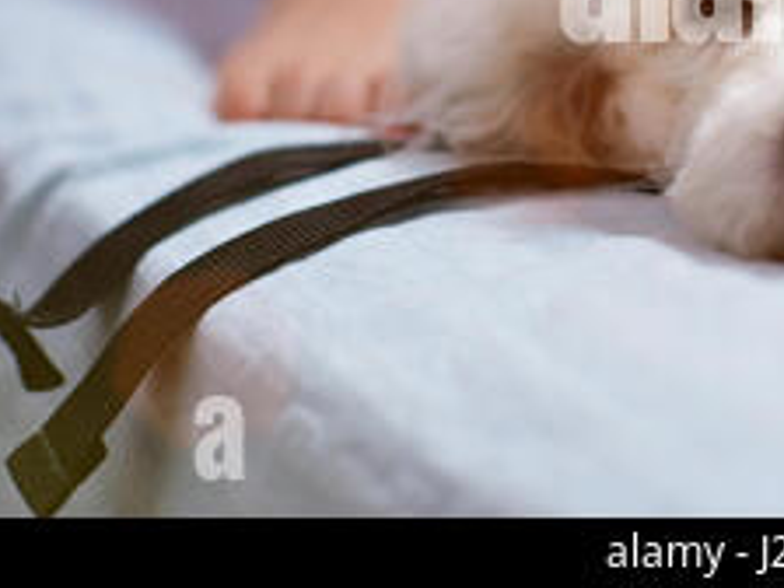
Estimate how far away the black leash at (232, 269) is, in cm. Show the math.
Opposite edges: (32, 515), (621, 172)
Real size ≈ 12.0 cm
Size in the image = √((621 - 32)² + (515 - 172)²) = 682 px
Focal length ≈ 4090 px
Distance = focal length × real size / size in the image = 4090 × 12.0 / 682 = 72.0 cm
